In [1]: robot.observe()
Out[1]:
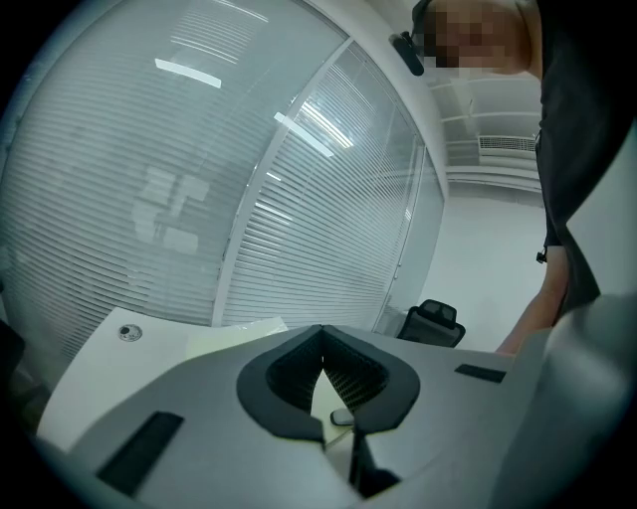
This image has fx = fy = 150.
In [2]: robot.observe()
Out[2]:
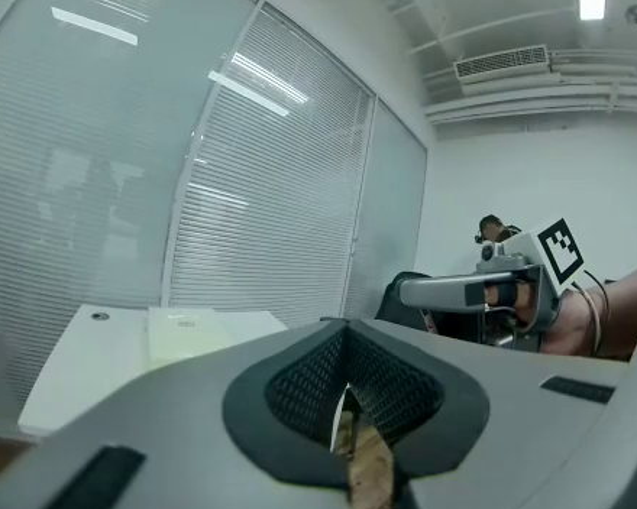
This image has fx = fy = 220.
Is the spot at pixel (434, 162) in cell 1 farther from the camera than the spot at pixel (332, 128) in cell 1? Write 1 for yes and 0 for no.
1
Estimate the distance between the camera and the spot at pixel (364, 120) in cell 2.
roughly 1335 millimeters
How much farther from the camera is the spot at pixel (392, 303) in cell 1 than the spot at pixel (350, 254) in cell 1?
roughly 422 millimeters
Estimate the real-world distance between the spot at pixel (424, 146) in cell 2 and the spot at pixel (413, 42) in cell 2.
roughly 1236 millimeters
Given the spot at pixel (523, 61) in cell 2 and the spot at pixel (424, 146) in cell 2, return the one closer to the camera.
the spot at pixel (523, 61) in cell 2
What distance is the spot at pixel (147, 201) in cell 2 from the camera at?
roughly 701 millimeters
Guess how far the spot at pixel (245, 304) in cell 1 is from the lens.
roughly 471 millimeters
